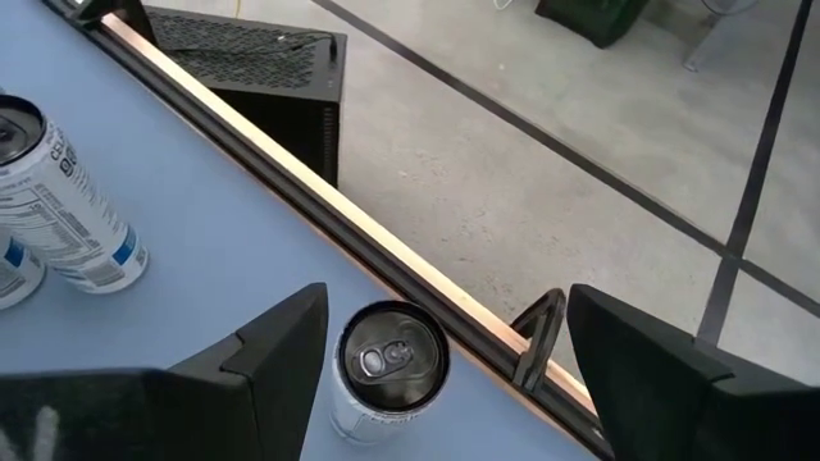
(1) Robot, is the slim white can at (21, 264) under 30 centimetres from your finger tips? Reply YES or NO.
Solution: NO
(2) Tell me how far into the scene the silver can at (391, 356) sits, measured from the camera. In centimetres, please. Round it.
Solution: 19
(3) teleop check: sideways distance from claw to the silver can at (391, 356) (centimetres)? Round it. Count right as positive.
Solution: -2
(4) by how far is the silver can at (391, 356) above or below the gripper axis in the wrist cam image
In centimetres, please. Round it. Positive means down.
Solution: 7
